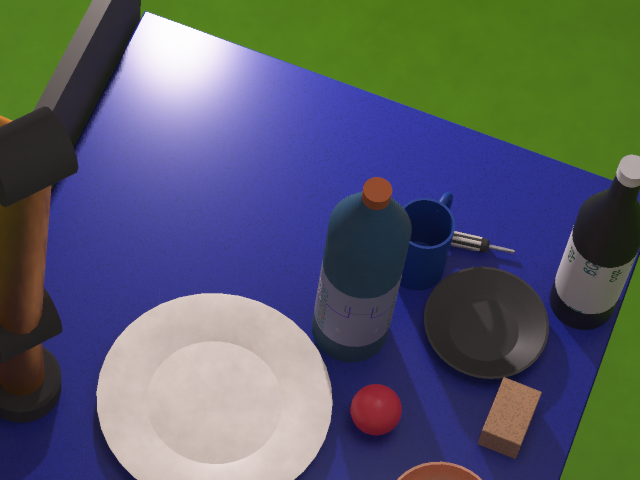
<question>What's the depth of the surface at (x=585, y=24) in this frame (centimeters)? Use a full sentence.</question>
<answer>The surface at (x=585, y=24) has a depth from the camera of 390cm.</answer>
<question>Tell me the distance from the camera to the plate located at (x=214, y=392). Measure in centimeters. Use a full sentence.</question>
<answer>The plate located at (x=214, y=392) sits 254cm from the camera.</answer>
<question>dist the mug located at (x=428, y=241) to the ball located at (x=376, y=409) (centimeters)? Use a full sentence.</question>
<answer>The real-world distance between the mug located at (x=428, y=241) and the ball located at (x=376, y=409) is approximately 25cm.</answer>
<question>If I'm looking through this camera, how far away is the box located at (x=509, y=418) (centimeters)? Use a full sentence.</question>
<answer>Along the camera's viewing axis, the box located at (x=509, y=418) is 251cm out.</answer>
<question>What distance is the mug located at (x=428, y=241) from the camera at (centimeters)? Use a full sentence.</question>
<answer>The mug located at (x=428, y=241) has a depth from the camera of 265cm.</answer>
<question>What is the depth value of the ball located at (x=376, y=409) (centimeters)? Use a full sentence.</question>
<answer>Relative to the camera, the ball located at (x=376, y=409) sits at a depth of 249cm.</answer>
